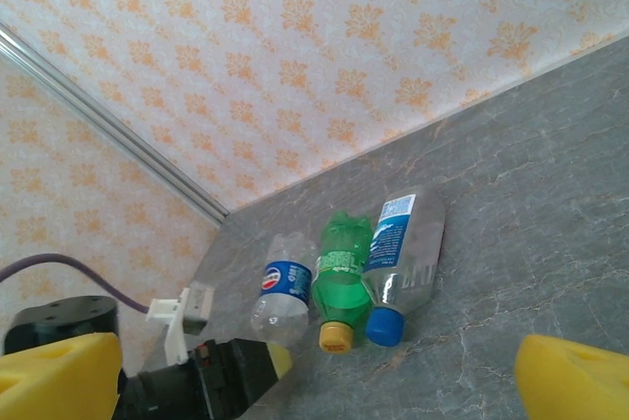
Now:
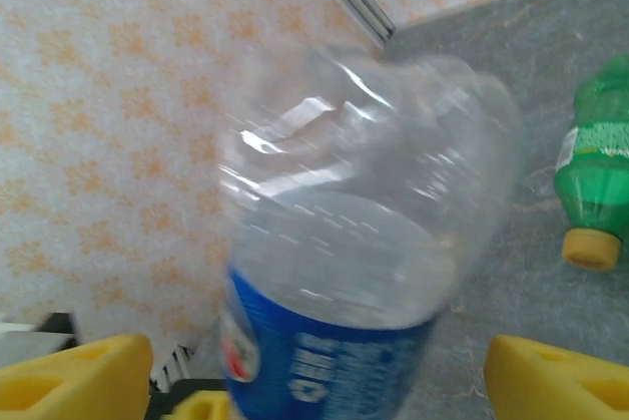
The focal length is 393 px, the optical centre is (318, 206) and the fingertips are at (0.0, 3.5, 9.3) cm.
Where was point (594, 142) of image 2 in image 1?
[328, 264]
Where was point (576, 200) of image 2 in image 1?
[323, 304]
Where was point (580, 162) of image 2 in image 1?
[323, 278]
